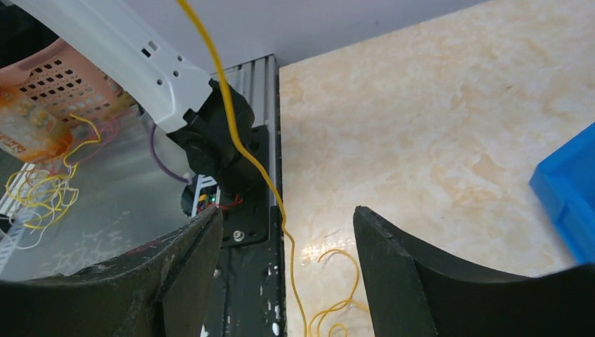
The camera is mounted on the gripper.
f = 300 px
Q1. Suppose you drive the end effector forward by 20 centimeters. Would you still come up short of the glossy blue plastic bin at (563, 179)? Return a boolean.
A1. False

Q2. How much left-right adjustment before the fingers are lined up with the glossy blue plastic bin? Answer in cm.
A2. 22.6 centimeters to the right.

